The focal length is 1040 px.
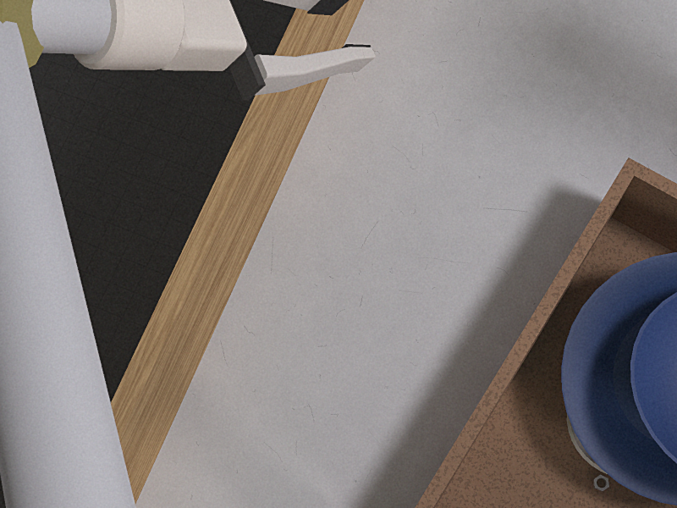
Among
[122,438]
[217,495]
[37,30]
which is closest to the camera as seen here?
[37,30]

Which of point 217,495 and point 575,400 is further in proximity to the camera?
point 217,495

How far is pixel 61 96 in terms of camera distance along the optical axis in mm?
2137

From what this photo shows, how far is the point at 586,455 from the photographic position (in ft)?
3.023

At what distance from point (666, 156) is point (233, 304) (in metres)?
0.453

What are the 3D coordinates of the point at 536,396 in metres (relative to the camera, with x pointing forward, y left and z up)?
(0.976, -0.185, -0.134)

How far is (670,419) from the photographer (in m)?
0.865

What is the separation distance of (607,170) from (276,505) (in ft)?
1.501

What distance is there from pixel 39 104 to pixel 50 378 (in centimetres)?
187.0

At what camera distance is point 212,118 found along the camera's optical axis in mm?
2098

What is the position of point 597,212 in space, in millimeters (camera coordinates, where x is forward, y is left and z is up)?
(899, -223, 36)

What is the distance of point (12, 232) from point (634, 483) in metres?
0.637

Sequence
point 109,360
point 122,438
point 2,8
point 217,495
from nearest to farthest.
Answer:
point 2,8
point 122,438
point 217,495
point 109,360

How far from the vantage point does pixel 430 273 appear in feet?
3.344

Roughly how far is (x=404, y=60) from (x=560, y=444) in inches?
16.47

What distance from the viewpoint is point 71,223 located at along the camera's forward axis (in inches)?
81.08

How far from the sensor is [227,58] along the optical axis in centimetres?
62.9

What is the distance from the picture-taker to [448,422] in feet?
3.210

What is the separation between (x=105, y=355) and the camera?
1.981 m

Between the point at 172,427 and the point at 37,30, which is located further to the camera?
the point at 172,427

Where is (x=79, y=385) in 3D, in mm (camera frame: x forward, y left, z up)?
(375, 93, -47)

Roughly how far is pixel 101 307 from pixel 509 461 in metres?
1.215

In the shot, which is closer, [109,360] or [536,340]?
[536,340]
